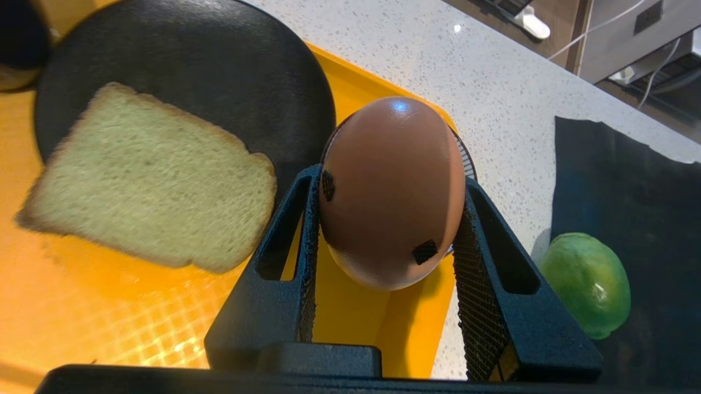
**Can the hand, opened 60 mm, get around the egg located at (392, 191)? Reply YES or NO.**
YES.

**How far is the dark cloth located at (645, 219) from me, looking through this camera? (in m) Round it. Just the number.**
0.38

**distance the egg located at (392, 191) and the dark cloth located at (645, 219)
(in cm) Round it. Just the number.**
43

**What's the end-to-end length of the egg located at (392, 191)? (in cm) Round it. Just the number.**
6

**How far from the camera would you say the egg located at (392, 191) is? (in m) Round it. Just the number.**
0.09

